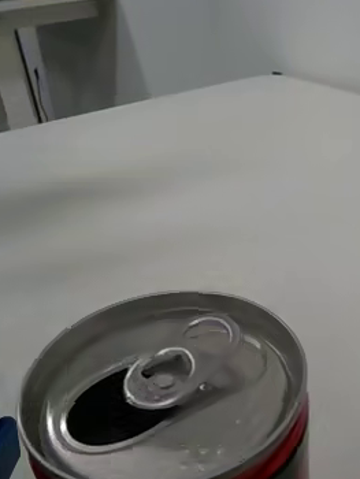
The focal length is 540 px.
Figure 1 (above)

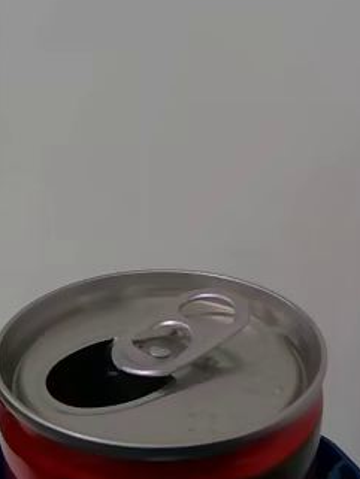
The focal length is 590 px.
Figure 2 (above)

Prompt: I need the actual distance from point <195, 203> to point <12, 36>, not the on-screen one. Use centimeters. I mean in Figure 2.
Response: 14.0

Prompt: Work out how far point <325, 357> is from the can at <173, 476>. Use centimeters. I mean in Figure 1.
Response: 18.2

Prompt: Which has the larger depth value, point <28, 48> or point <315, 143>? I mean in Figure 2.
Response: point <28, 48>

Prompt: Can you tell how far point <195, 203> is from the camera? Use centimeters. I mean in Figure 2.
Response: 25.3

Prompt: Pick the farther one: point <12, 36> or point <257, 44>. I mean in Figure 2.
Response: point <12, 36>

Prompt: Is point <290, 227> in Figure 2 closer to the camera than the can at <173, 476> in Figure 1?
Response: No

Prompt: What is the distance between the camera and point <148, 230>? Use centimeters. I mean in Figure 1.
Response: 39.0

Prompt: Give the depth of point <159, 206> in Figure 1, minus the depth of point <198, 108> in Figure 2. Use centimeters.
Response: 19.6

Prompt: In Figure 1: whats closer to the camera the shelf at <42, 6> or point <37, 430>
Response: point <37, 430>

